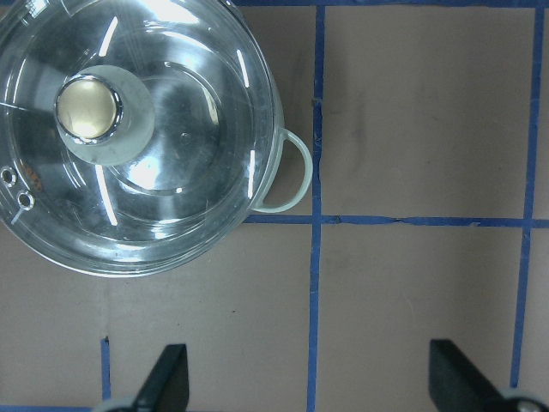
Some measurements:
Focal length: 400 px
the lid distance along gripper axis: 12.6 cm
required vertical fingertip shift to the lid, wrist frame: up 10.3 cm
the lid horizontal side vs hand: left
